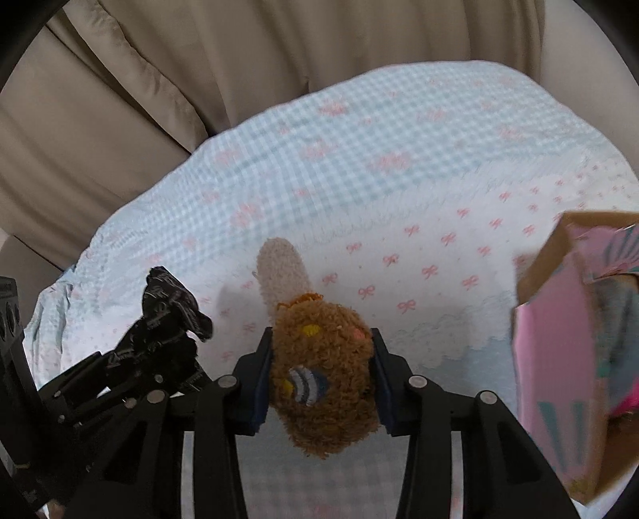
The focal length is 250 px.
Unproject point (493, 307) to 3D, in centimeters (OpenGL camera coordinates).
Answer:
(14.4, -2.9, -16.6)

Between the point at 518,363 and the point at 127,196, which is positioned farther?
the point at 127,196

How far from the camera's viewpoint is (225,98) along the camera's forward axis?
43.2cm

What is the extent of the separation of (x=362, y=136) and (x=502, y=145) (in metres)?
0.206

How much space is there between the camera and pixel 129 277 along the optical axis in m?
0.360

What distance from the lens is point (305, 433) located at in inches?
3.32

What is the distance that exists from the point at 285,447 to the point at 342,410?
13.3 cm

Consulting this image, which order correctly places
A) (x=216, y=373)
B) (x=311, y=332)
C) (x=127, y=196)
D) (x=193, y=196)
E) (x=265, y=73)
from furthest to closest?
(x=127, y=196), (x=265, y=73), (x=193, y=196), (x=216, y=373), (x=311, y=332)

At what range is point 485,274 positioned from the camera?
181mm

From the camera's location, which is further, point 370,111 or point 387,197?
point 370,111

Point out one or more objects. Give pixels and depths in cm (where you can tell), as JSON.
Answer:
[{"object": "pink box", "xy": [559, 359]}, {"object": "brown plush", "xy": [324, 371], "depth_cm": 8.5}, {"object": "bed", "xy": [399, 180], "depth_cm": 25.8}]

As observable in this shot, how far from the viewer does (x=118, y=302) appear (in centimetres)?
34.1

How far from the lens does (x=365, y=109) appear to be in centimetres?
32.5

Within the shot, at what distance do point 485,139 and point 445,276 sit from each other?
0.746ft

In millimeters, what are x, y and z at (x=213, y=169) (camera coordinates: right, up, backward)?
(-189, 184, -380)

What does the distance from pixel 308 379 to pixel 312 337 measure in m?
0.016

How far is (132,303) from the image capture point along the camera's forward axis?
32.1 centimetres

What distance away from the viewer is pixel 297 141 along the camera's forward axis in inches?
13.65
